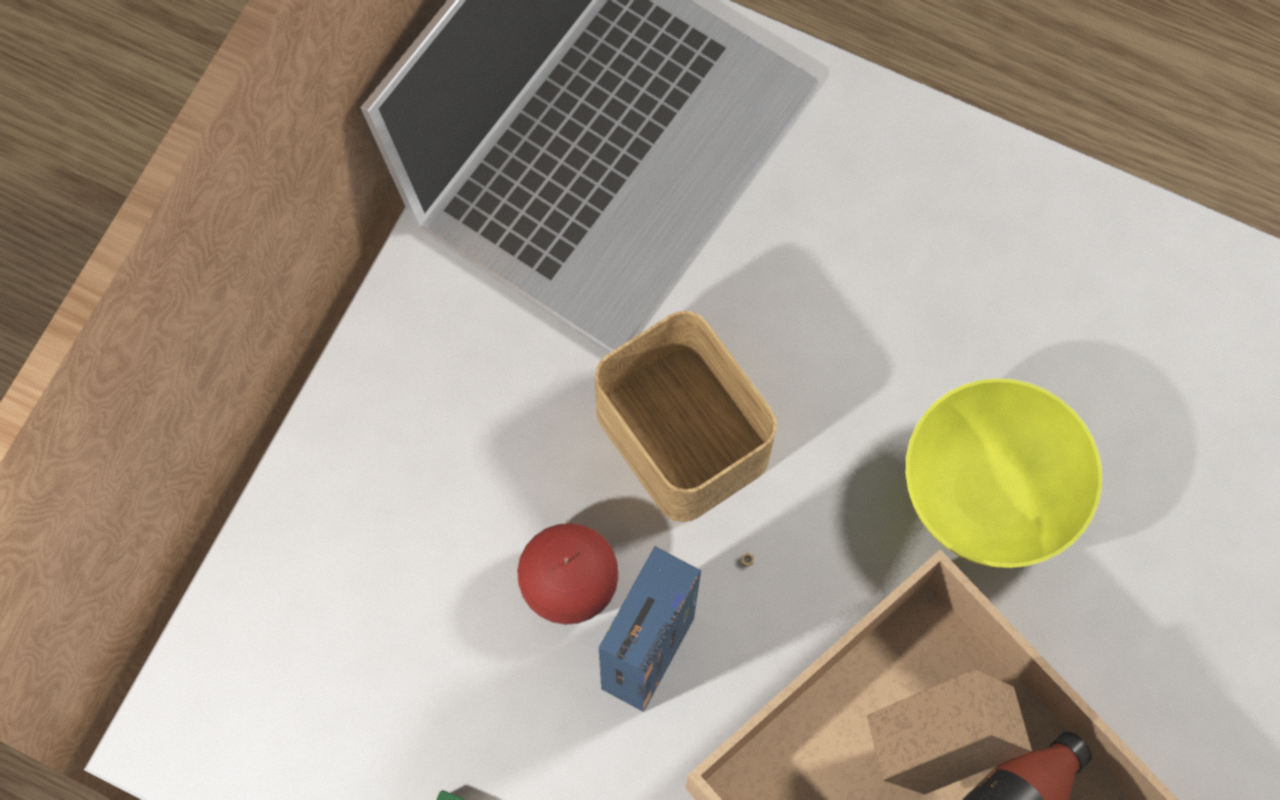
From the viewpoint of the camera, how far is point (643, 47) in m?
1.773

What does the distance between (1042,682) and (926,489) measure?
182mm

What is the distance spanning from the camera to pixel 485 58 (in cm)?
166.5

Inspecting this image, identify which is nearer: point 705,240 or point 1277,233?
point 705,240

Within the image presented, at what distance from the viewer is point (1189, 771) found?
159.3cm

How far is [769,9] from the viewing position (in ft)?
8.396

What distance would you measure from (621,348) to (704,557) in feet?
0.604

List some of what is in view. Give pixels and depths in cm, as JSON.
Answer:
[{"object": "laptop", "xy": [581, 144], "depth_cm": 174.4}]

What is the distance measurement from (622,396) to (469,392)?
126 millimetres

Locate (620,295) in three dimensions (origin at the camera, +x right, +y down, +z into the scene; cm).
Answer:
(-1.6, -8.7, 170.2)

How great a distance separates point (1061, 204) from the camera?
5.719 ft

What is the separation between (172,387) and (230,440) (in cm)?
18.1

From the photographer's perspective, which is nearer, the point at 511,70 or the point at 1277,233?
the point at 511,70

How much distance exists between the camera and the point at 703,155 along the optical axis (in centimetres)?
174.2

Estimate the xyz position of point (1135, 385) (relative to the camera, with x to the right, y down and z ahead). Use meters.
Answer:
(0.410, -0.012, 1.693)

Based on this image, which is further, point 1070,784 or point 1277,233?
point 1277,233

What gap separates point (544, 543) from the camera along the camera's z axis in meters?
1.578

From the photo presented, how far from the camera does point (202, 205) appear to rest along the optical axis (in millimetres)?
1370
